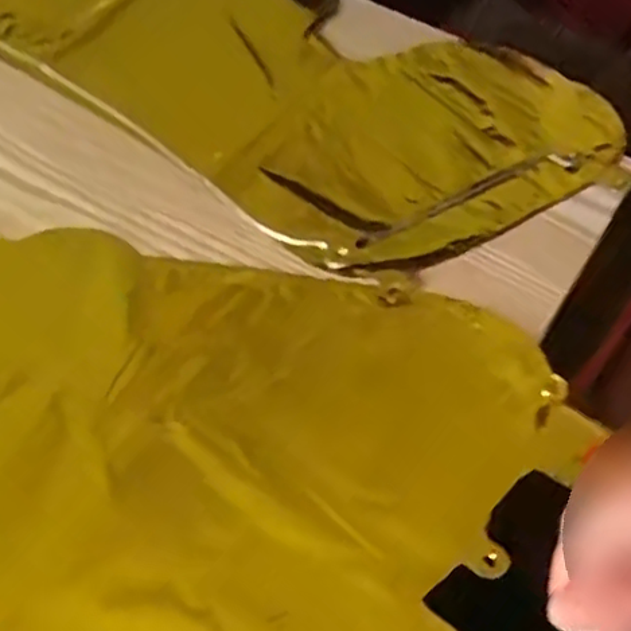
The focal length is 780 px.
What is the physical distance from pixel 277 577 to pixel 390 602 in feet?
0.15

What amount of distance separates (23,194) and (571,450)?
1.014ft

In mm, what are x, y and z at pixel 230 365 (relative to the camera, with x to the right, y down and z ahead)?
(-40, 24, 369)

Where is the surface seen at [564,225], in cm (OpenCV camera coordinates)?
(13.5, -4.9, 42.5)

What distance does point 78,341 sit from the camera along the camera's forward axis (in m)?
0.38

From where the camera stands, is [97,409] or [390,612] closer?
[390,612]

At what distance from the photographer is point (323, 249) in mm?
414

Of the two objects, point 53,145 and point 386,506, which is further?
point 53,145

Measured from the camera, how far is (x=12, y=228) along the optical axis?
0.41 metres

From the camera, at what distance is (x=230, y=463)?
13.33 inches

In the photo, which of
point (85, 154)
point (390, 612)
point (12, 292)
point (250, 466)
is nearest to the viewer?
point (390, 612)

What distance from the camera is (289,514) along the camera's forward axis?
32.6 centimetres

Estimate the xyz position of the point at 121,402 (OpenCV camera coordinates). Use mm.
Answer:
(-88, 40, 357)

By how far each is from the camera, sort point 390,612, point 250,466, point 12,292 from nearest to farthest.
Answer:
point 390,612, point 250,466, point 12,292

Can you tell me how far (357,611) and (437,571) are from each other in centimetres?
3.8

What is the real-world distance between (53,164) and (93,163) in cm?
2.2

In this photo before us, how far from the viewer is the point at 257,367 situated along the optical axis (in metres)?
0.37

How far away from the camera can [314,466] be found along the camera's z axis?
1.116 ft

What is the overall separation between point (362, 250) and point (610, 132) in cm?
17.7

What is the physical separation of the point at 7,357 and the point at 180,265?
0.09 meters

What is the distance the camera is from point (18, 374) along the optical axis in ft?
1.20

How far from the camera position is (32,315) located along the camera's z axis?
384mm

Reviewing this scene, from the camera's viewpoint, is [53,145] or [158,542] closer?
[158,542]
